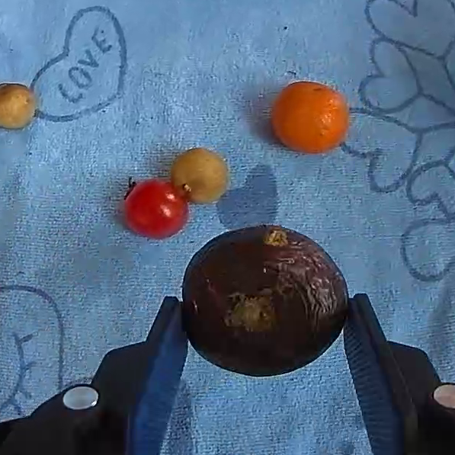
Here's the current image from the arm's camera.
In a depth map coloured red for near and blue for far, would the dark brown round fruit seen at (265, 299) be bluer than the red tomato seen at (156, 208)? no
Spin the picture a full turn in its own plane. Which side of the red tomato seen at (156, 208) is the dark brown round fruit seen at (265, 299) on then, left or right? right
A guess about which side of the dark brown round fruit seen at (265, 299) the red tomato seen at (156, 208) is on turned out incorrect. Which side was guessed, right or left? right
